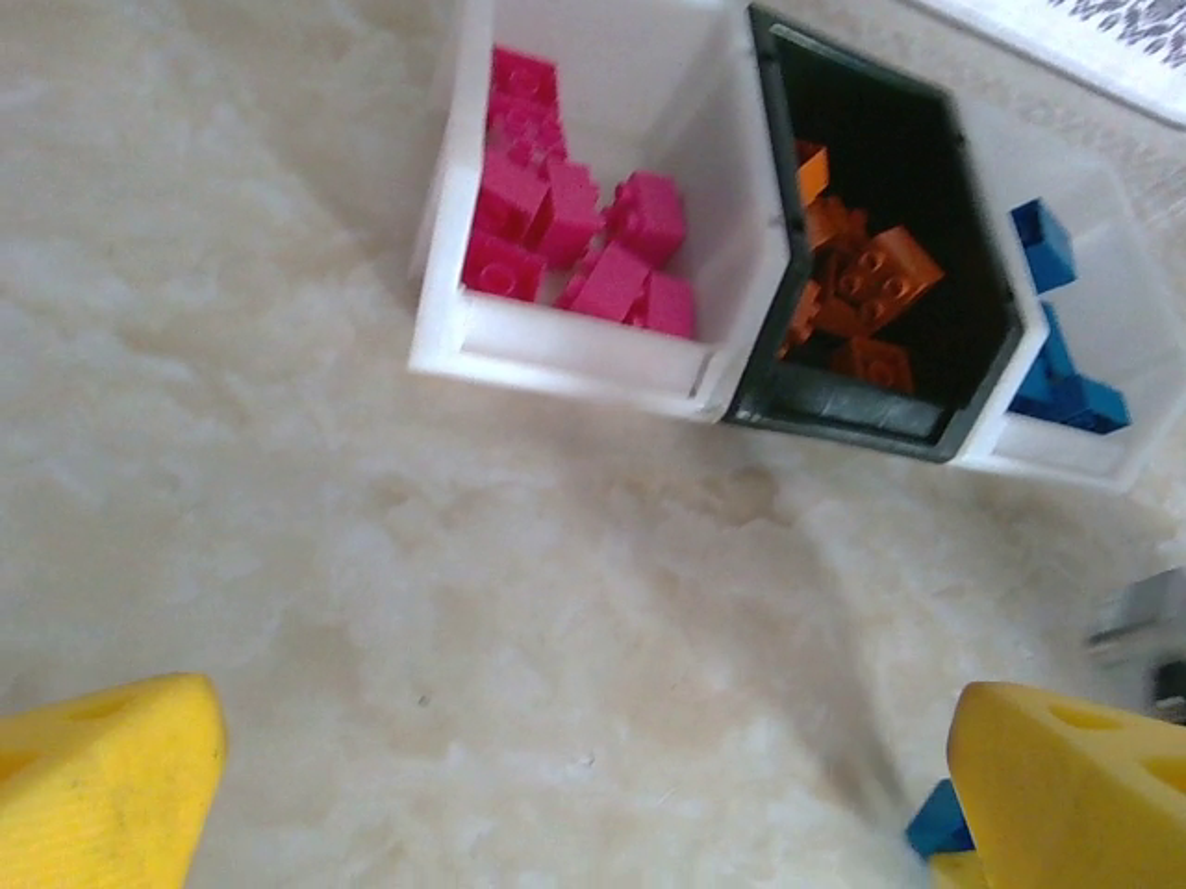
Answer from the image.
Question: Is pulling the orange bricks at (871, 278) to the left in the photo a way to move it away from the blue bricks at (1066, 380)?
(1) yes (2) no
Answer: 1

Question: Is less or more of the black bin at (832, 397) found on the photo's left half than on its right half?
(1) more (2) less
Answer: 2

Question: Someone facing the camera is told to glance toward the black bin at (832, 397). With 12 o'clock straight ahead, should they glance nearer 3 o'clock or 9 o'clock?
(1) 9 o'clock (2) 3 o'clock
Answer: 1

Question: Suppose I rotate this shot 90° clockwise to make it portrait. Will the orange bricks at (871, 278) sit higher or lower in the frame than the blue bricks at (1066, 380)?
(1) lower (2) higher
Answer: 2

